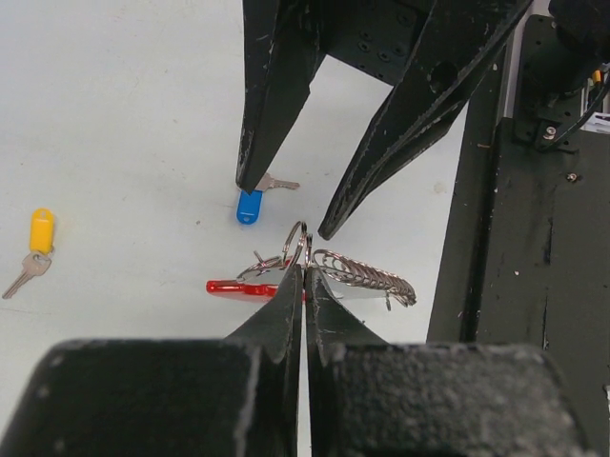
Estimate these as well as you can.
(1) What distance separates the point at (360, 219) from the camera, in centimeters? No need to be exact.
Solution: About 39 centimeters
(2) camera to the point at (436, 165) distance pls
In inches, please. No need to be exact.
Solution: About 16 inches
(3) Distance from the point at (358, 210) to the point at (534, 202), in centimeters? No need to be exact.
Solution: About 19 centimeters
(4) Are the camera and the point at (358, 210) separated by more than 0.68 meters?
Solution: No
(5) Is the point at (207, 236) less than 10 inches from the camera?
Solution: No
